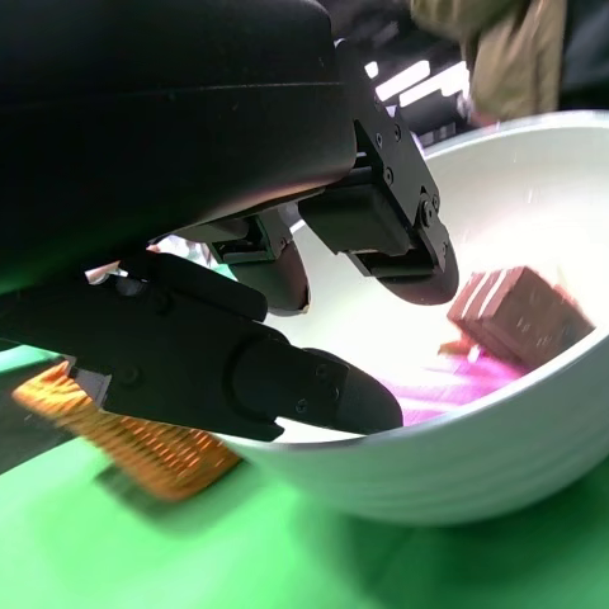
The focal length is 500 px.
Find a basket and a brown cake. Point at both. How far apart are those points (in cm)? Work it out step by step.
Basket: at (130, 437), depth ≈ 25.5 cm
Brown cake: at (518, 312), depth ≈ 20.3 cm
Gap in the image plane ≈ 19.5 cm
Depth gap = 25.5 − 20.3 = 5.2 cm
Straight-line distance = √(gap in the image plane² + depth gap²) = √(19.5² + 5.2²) = 20.2 cm
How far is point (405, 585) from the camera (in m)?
0.167
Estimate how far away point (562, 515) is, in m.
0.173
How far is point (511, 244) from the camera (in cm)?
26.7
